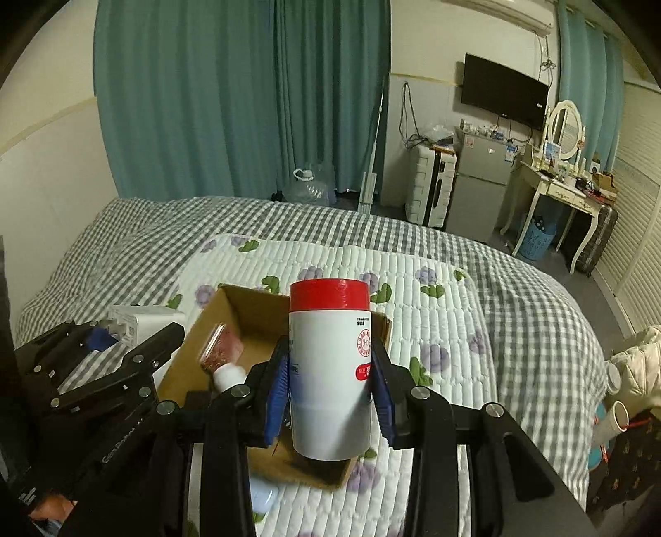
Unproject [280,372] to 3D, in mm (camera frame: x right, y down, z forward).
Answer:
(-19, 36, 89)

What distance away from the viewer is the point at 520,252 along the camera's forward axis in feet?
5.145

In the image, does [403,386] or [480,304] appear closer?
[403,386]

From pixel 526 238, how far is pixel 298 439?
208.0 cm

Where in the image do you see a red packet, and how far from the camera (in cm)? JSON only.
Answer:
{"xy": [223, 347], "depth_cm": 31.5}

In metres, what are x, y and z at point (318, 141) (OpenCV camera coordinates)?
(-0.104, -1.168, 1.982)

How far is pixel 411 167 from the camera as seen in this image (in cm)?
165.3

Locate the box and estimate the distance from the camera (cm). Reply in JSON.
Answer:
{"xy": [244, 305], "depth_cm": 32.9}

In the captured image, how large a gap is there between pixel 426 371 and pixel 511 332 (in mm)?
141

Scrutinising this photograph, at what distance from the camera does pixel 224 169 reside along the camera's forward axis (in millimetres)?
1386

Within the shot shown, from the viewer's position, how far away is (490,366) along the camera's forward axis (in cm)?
28.2

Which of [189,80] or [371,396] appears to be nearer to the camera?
[371,396]

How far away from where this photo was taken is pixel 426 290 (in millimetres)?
414

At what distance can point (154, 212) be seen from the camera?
0.642 meters

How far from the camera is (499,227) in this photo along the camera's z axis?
5.881 ft

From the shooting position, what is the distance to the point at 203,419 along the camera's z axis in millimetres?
63

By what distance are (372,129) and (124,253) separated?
1973mm

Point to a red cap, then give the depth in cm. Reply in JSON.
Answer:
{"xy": [329, 296], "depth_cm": 9.5}

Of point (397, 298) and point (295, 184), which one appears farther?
point (295, 184)

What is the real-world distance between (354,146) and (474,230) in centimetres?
118.6
